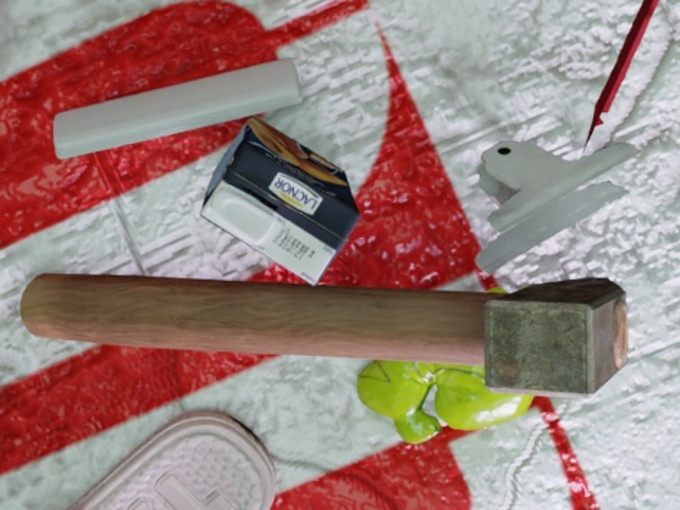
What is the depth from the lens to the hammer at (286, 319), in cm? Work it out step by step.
Edge pixels: (33, 334), (627, 338)
Physical size across the line of sight ≈ 28.6 cm
Size in pixels = √((627 − 33)² + (338 − 334)²) = 594 px
Focal length ≈ 1320 px
Depth = focal length × physical size ÷ size in pixels = 1320 × 28.6 ÷ 594 = 63.6 cm
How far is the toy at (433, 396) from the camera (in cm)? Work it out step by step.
Edge pixels: (356, 392), (531, 404)
Physical size across the line of sight ≈ 9.1 cm
Size in pixels = √((531 − 356)² + (404 − 392)²) = 175 px
Depth = focal length × physical size ÷ size in pixels = 1320 × 9.1 ÷ 175 = 68.6 cm
